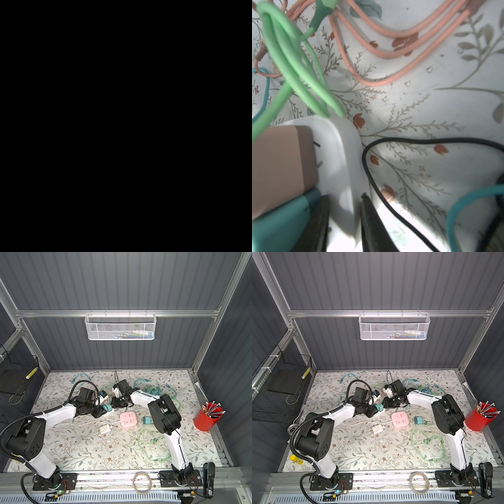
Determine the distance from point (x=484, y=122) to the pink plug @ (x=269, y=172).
11.7 cm.
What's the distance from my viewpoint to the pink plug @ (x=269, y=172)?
6.3 cm.
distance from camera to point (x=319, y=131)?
9.2 cm.
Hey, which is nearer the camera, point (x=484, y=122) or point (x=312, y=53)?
Point (x=484, y=122).
